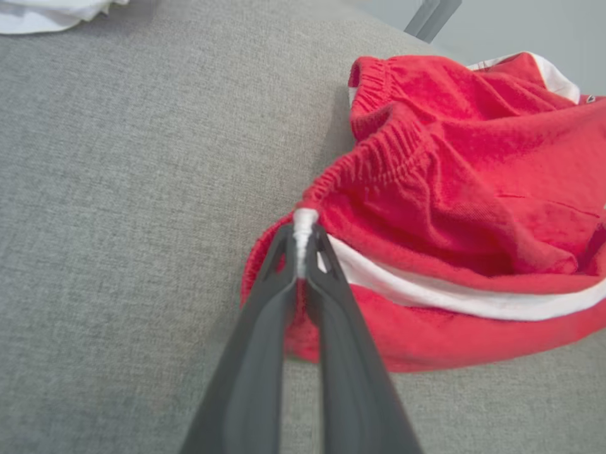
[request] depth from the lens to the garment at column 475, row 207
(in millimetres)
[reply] 142 millimetres
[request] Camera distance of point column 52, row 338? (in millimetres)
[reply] 95 millimetres
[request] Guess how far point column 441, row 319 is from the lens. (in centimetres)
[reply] 14 centimetres
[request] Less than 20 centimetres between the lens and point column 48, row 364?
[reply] Yes
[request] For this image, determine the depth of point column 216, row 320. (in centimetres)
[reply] 12 centimetres
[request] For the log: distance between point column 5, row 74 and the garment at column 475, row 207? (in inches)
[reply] 8 inches
